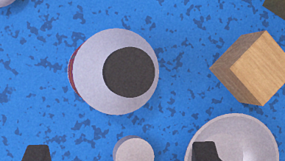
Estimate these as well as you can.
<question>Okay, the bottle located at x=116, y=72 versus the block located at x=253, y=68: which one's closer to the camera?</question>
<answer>The bottle</answer>
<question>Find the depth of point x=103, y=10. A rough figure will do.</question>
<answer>38cm</answer>
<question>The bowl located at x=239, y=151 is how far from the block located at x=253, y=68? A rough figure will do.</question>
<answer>10cm</answer>
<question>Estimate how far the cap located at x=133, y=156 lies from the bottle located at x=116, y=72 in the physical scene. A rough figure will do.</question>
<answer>16cm</answer>
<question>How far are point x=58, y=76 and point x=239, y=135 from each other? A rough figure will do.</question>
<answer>19cm</answer>
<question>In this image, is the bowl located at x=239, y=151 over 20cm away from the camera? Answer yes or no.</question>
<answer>Yes</answer>
